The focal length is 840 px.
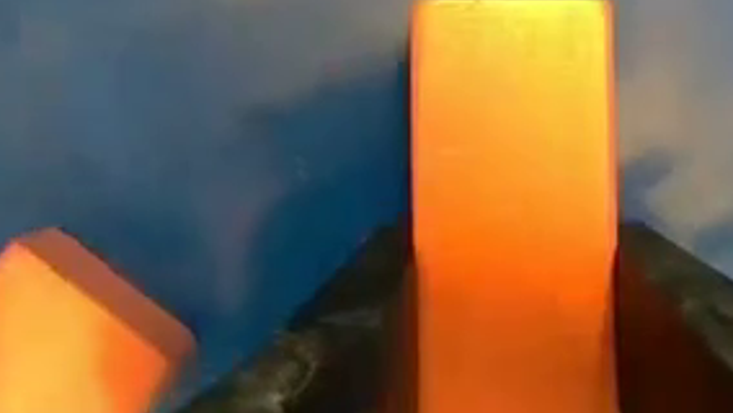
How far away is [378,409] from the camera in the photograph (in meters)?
0.067

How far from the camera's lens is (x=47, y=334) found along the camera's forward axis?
113mm

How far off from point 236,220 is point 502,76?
0.045 meters

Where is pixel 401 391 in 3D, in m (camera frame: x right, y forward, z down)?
(0.003, 0.075, 0.016)

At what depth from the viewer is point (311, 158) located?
11.9 centimetres

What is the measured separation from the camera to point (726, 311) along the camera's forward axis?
7.7 centimetres

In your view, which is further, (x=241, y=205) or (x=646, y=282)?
(x=241, y=205)

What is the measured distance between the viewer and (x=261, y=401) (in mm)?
65

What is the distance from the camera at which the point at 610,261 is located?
95mm

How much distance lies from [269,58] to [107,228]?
0.033 meters

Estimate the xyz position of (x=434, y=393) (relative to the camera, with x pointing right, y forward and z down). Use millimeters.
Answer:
(8, 99, 21)

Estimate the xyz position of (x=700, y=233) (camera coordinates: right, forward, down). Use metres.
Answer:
(0.047, 0.114, 0.004)

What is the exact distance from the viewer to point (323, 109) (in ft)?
0.387

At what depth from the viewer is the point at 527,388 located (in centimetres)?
9.8

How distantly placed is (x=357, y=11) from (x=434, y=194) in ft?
0.109

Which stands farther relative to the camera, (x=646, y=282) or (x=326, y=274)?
(x=326, y=274)

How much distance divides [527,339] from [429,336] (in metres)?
0.011

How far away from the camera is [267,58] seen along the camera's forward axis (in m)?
0.118

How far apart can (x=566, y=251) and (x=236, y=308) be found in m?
0.049

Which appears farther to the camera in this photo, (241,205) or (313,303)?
(241,205)
